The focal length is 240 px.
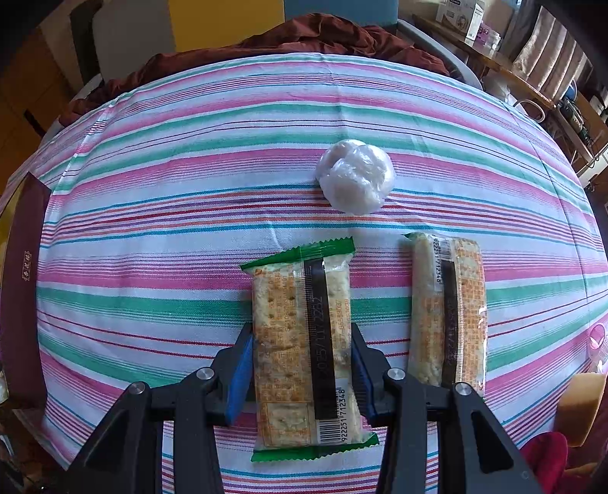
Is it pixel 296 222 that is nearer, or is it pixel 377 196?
pixel 377 196

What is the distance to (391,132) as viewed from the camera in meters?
0.187

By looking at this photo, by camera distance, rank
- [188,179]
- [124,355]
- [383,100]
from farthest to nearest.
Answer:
[383,100] > [188,179] > [124,355]

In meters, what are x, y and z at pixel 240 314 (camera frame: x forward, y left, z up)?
(0.124, 0.036, -0.037)

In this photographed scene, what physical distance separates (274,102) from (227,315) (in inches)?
7.74

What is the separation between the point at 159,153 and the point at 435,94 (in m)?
0.328

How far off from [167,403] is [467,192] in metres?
0.238

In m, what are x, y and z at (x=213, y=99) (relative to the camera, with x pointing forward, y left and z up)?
(0.208, 0.097, 0.164)

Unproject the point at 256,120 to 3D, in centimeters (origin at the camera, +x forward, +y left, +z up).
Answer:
(18.9, 4.2, 11.5)

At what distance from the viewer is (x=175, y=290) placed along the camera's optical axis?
128mm

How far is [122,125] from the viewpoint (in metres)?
0.205

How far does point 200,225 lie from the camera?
0.147m

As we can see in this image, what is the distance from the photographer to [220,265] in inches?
5.35

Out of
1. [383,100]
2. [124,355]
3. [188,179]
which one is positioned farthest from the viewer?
[383,100]

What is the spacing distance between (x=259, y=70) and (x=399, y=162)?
0.699 feet

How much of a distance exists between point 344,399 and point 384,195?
103mm

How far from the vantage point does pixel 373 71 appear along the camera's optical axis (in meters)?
0.238

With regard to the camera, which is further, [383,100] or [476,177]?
[383,100]

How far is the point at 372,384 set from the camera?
70mm

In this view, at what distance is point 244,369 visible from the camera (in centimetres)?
8.5

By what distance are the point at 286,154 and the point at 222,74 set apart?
19.2cm

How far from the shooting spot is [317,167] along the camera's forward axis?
0.152 meters
